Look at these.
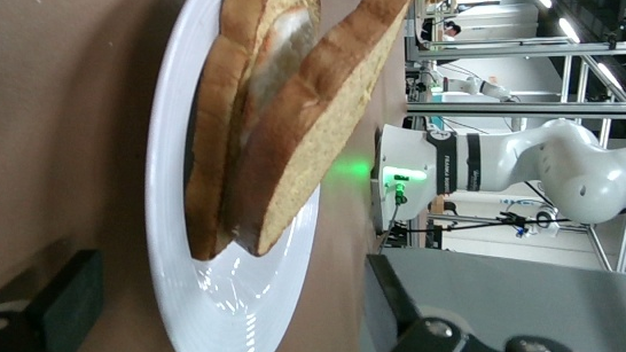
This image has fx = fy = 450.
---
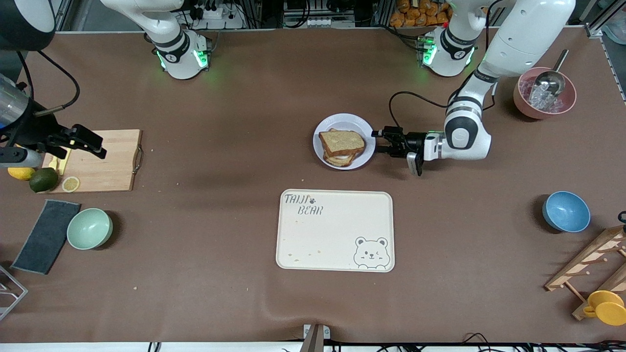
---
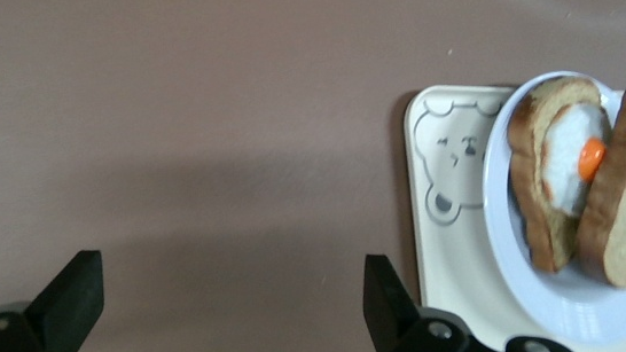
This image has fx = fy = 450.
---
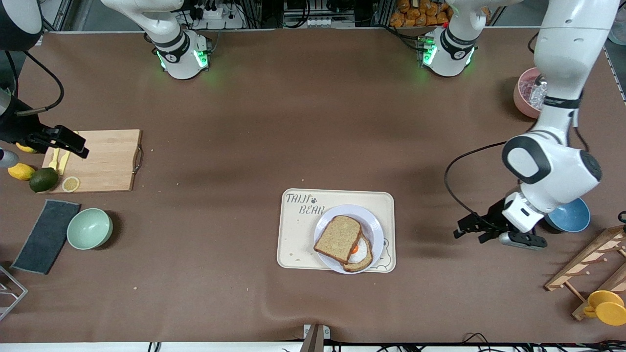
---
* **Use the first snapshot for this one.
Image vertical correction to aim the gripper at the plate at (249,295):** Down.
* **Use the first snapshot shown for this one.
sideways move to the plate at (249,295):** 0.003 m to the right.
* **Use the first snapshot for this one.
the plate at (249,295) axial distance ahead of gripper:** 0.076 m.
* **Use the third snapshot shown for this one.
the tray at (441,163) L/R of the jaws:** Right.
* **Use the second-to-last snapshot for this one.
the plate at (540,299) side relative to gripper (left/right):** Right.
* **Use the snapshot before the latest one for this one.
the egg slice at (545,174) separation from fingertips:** 0.294 m.
